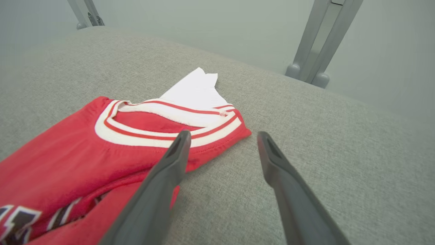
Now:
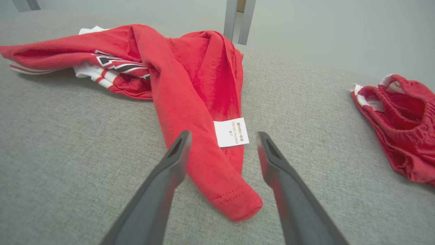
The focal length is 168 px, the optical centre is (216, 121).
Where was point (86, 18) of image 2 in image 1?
[135, 54]
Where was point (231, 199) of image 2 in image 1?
out of view
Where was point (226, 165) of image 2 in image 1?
out of view
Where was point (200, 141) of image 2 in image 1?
out of view
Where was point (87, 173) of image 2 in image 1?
out of view
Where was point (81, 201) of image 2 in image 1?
out of view
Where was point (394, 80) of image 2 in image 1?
out of view
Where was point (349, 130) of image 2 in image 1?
out of view
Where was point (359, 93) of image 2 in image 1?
out of view
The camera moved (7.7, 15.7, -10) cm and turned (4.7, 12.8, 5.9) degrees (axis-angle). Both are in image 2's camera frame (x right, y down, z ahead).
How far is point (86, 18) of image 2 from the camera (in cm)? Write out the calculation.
Match in image 1: (135, 54)
Lens distortion: too large to triangulate
Estimated depth ≈ 37.0 cm
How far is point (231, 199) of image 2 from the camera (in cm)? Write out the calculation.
Match in image 1: out of view, so can't triangulate
Estimated depth ≈ 11.7 cm
